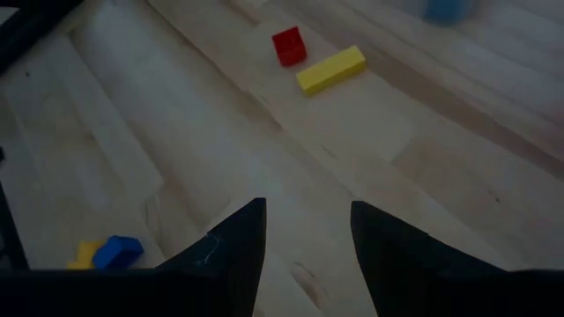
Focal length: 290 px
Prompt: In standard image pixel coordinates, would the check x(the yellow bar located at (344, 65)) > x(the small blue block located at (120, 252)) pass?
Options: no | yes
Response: yes

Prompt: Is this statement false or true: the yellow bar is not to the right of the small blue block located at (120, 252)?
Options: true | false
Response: false

